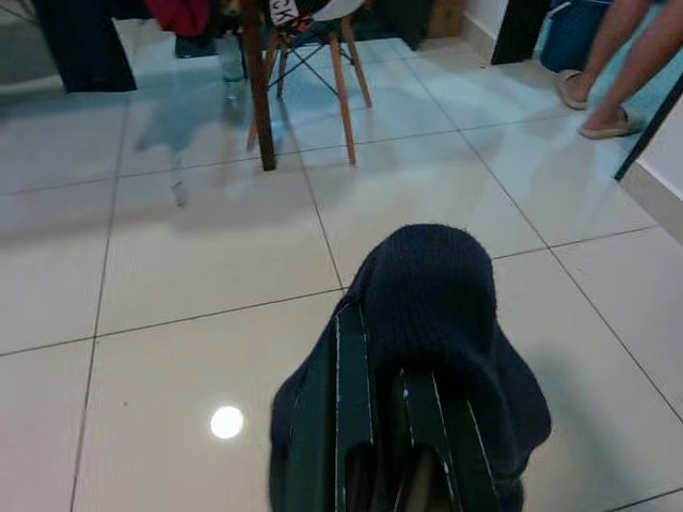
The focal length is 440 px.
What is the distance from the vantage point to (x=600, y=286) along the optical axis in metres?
1.073

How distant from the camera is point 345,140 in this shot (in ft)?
4.777

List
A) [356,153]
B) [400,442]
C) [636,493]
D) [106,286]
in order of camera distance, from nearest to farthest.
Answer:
[400,442]
[636,493]
[106,286]
[356,153]

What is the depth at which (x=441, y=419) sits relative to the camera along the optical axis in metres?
0.068

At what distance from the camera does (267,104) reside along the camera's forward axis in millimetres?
1173

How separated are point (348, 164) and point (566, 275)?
2.287 feet

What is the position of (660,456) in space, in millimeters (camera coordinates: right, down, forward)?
(607, 386, 838)

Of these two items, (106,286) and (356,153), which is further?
(356,153)

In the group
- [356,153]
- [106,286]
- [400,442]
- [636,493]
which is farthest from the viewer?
[356,153]

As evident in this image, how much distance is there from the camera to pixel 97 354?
95.1 centimetres

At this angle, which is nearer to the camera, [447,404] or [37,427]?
[447,404]

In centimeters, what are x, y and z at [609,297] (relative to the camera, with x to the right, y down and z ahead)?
(64.3, 10.1, 105.4)

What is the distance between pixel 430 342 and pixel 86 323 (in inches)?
43.73

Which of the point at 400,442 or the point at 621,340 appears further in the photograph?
the point at 621,340

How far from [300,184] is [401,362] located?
1265 mm

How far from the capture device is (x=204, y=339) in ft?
3.204

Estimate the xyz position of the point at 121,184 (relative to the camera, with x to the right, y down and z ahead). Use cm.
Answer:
(-67.0, -21.5, 130.6)

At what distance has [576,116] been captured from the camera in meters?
1.559

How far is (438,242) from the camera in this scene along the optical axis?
0.342ft

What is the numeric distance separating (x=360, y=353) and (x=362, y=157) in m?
1.361

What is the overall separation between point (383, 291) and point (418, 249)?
0.016 m

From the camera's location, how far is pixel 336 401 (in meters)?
0.070

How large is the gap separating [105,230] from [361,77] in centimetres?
94.5
